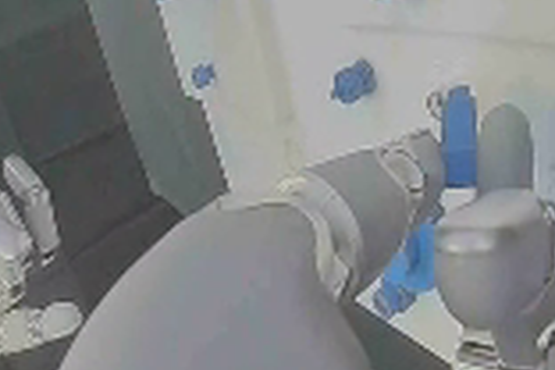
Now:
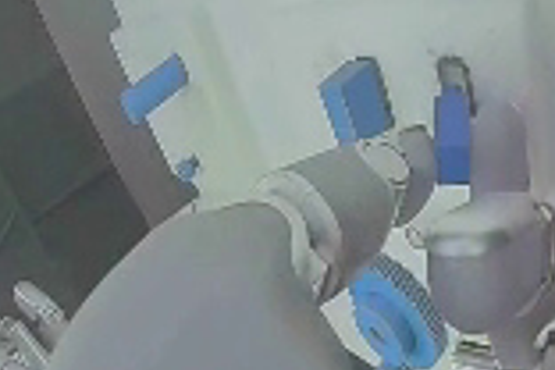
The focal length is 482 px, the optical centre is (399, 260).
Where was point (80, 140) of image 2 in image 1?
[90, 94]
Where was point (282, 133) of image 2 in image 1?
[308, 25]
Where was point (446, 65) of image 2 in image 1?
out of view
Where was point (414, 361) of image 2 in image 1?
[417, 277]
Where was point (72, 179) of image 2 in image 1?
[78, 132]
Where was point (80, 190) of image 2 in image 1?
[84, 144]
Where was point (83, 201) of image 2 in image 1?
[86, 155]
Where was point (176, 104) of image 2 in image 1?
out of view
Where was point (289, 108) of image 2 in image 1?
out of view
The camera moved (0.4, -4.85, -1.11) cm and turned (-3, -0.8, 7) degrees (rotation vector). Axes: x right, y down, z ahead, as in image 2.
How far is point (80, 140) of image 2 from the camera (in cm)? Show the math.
Same point in image 1: (90, 94)
Lens distortion: too large to triangulate
Depth ≈ 99.2 cm
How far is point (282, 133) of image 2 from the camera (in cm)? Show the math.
Same point in image 1: (308, 25)
Lens distortion: too large to triangulate
Depth ≈ 23.4 cm
